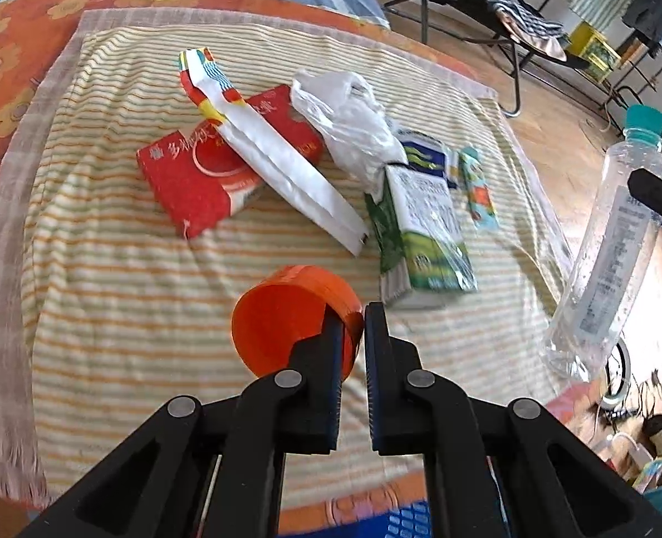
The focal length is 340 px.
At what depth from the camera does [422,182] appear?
27.0 cm

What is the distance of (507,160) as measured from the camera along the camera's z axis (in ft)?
1.39

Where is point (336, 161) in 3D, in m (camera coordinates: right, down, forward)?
(0.004, -0.088, 0.272)

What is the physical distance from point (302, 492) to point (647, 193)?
0.28m

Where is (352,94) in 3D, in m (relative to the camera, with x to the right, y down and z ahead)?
(0.016, -0.142, 0.256)

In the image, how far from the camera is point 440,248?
24.7cm

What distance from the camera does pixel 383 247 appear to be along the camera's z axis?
265mm

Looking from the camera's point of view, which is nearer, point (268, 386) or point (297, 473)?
point (268, 386)

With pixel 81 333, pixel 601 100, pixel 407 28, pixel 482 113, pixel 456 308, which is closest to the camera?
pixel 81 333

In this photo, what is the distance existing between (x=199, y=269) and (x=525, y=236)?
1.156ft

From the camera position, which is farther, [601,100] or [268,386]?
[601,100]

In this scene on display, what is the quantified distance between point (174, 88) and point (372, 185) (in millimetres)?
209

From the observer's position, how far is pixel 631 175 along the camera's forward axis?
135 millimetres

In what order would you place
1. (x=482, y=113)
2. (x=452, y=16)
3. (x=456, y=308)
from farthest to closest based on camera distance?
(x=452, y=16) > (x=482, y=113) > (x=456, y=308)

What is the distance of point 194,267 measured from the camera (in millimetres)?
220

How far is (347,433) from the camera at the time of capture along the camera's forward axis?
0.22m

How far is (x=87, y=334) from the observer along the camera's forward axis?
176mm

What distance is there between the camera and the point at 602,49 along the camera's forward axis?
1220 mm

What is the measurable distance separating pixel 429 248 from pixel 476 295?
9.4 cm

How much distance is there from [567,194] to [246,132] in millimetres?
1325

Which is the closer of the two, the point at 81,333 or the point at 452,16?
the point at 81,333

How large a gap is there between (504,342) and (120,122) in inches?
15.66

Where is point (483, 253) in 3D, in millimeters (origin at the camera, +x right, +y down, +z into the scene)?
(154, -13, 325)
